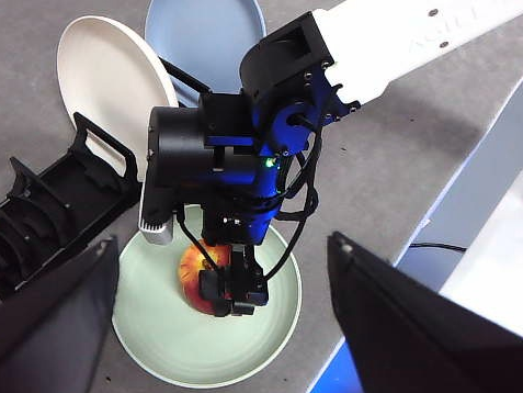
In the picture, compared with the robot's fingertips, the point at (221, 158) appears higher.
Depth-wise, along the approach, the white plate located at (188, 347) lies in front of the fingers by 28.8 cm.
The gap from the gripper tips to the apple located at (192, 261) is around 40.2 cm.
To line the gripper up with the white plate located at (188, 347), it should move 3.7 cm to the left and 29.2 cm down.
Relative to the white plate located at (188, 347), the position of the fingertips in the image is higher.
